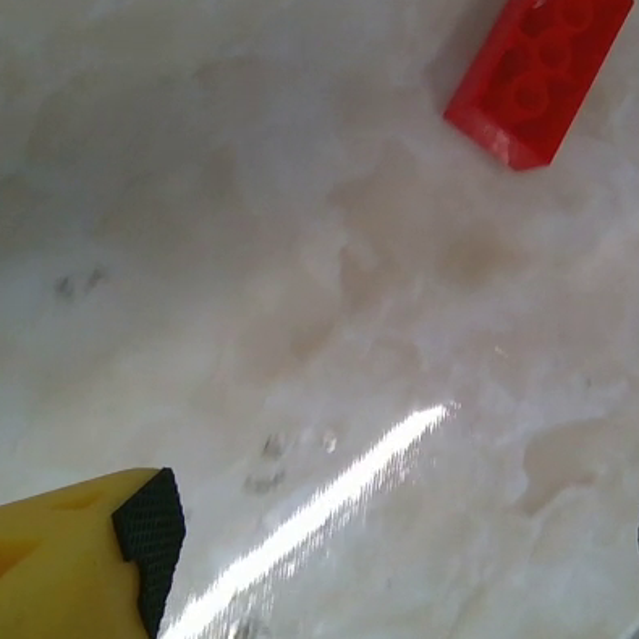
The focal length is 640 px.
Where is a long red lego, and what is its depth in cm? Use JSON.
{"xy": [523, 89], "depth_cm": 18.7}
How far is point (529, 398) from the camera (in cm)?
21.7
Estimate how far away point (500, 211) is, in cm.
21.1
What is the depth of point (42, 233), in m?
0.16
